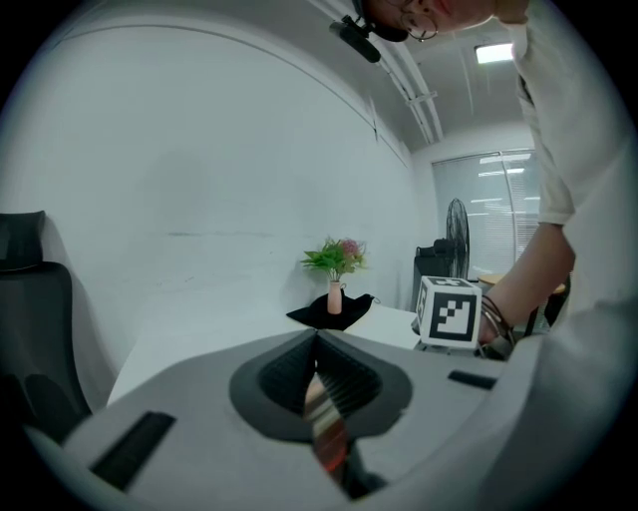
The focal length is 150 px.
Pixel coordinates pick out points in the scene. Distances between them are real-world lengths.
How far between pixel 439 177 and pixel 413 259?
1459 millimetres

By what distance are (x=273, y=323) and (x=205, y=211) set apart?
0.43 meters

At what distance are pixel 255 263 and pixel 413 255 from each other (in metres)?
1.95

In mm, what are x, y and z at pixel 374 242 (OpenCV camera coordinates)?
(399, -98, 1052)

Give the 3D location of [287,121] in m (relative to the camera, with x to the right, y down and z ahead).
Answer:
(-0.148, -0.625, 0.554)

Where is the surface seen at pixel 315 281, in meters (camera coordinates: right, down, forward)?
(-0.018, 0.121, 0.682)

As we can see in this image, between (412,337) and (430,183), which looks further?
(430,183)

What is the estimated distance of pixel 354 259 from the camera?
61.8 centimetres

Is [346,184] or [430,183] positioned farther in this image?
[430,183]

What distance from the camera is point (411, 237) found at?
68.27 inches

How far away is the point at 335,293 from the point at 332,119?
102.9 cm

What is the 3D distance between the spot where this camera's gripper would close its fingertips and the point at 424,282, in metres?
0.15

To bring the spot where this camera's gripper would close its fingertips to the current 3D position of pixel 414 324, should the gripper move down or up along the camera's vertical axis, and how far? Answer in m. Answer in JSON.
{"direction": "down", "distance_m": 0.050}

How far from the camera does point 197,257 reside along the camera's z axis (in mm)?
374

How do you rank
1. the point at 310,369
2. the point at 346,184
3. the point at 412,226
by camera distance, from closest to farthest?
the point at 310,369, the point at 346,184, the point at 412,226

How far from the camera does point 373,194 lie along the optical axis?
3.446 ft

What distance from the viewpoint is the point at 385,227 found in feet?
3.89

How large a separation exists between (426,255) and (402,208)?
2.549 ft

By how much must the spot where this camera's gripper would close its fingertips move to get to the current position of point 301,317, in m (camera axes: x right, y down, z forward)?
(-0.074, 0.178, 0.422)

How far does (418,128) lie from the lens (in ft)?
6.12

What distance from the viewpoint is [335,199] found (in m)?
0.77

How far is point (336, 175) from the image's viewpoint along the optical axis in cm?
77.1

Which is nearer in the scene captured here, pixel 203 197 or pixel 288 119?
pixel 203 197

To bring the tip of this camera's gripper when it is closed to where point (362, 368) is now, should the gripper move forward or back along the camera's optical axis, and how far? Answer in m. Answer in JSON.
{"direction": "back", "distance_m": 0.051}

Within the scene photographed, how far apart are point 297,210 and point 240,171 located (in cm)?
26.4

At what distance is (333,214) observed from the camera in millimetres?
756

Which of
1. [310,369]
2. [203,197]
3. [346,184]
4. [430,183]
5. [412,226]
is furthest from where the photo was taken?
[430,183]
